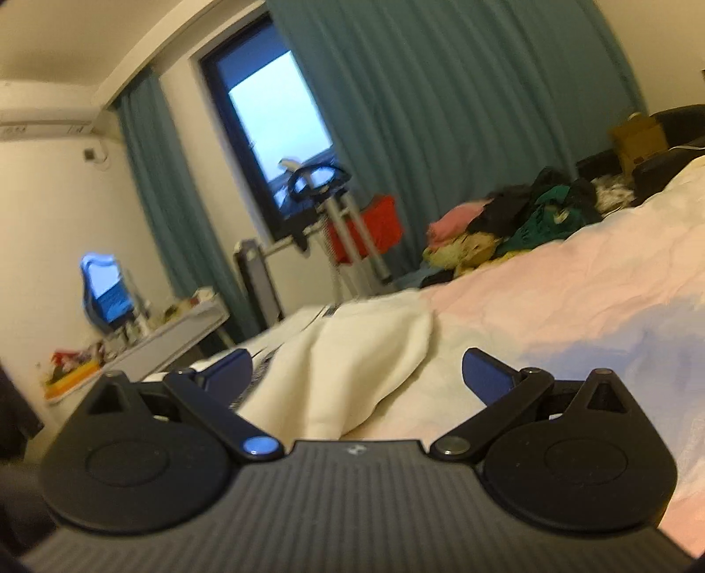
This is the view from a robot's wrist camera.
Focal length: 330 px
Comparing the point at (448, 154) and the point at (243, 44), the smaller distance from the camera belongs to the point at (448, 154).
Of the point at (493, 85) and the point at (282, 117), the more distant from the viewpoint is the point at (282, 117).
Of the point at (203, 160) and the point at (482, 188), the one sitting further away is the point at (203, 160).
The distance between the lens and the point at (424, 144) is 1.4 m.
